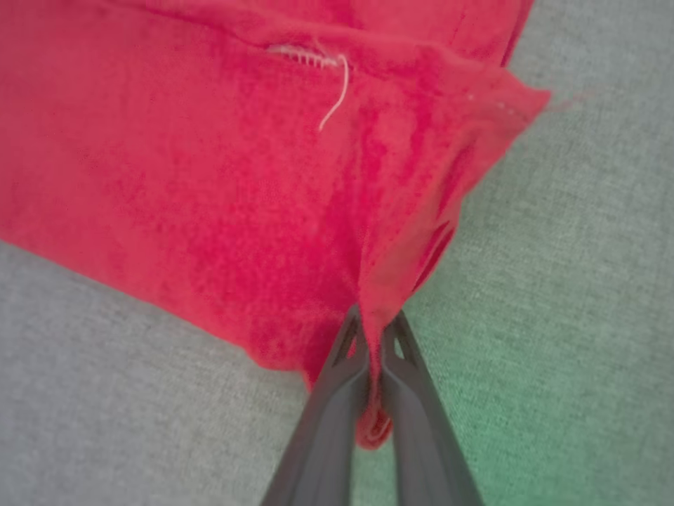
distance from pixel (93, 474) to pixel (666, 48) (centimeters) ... 24.5
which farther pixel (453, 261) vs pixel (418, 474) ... pixel (453, 261)
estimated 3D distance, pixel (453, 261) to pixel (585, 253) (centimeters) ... 4.3
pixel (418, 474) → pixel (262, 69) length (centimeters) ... 11.4
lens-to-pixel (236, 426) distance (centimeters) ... 10.9
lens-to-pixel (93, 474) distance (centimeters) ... 11.4
